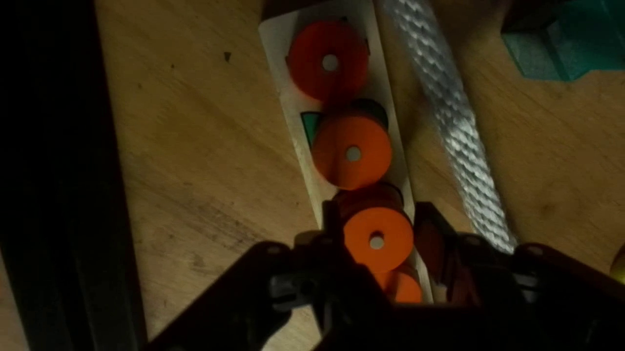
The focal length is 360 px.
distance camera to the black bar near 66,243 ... 196 mm
